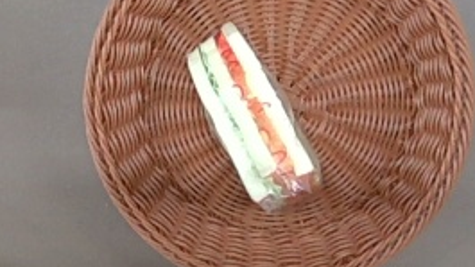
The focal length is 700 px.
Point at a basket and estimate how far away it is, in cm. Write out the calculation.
Pixel: (388, 0)
Endpoints: (85, 96), (474, 96)
Size in the image = 474 - 85 = 389 px
Physical size ≈ 29.0 cm
Distance = focal length * physical size / size in the image = 700 * 29.0 / 389 = 52.2 cm
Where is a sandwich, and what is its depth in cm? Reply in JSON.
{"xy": [251, 119], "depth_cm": 48.1}
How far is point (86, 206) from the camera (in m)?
0.60
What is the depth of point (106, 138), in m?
0.54
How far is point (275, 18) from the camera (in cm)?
54.5
